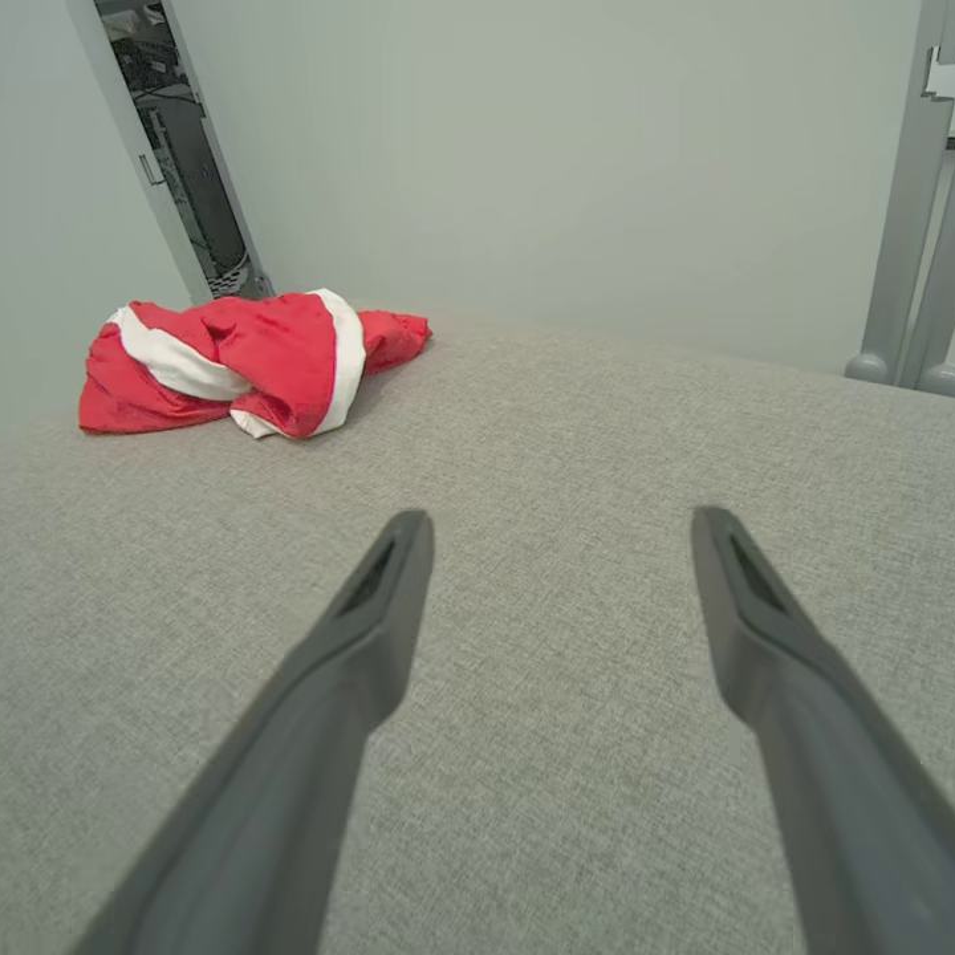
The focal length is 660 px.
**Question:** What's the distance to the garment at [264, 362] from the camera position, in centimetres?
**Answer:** 36.3 centimetres

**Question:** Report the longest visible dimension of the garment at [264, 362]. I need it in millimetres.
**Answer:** 209 millimetres

